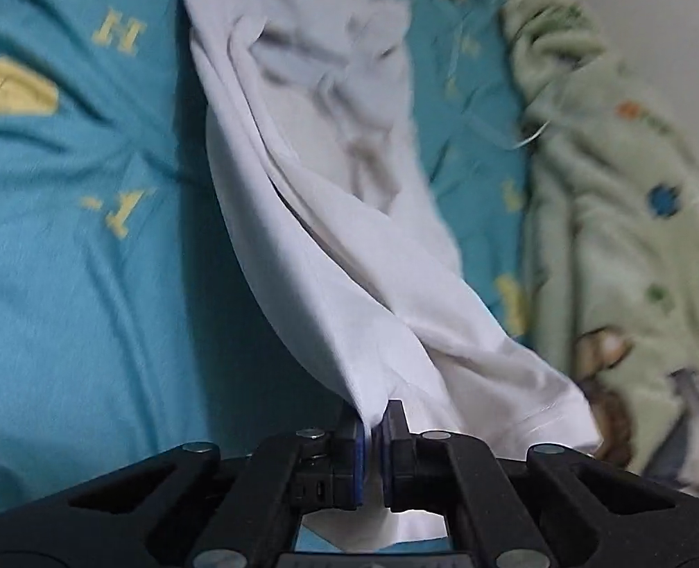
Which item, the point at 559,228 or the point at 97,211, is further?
the point at 559,228

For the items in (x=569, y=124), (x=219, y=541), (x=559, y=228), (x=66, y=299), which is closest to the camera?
(x=219, y=541)

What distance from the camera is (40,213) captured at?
268 mm

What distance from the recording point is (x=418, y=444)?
0.339 feet

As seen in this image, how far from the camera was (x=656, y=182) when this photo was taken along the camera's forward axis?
1.963ft

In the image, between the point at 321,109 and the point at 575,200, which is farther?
the point at 575,200

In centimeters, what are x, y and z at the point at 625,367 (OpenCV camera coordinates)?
(28.1, 8.5, 47.2)

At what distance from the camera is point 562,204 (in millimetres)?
631

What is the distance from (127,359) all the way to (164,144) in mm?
158

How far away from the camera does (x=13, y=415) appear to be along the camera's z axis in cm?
22.2

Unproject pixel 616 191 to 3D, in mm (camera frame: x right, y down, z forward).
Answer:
(340, -119, 594)

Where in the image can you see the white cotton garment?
(327, 194)

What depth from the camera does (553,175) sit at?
26.61 inches

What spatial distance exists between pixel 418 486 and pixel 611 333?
0.477 meters

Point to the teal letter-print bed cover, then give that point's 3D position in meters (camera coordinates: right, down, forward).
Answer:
(22, 222), at (-0.192, -0.036, 0.259)

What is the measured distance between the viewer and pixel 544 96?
79.1 cm

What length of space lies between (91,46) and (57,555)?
389 mm

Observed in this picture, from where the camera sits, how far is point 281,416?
1.071 ft

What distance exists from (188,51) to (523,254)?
1.535 ft
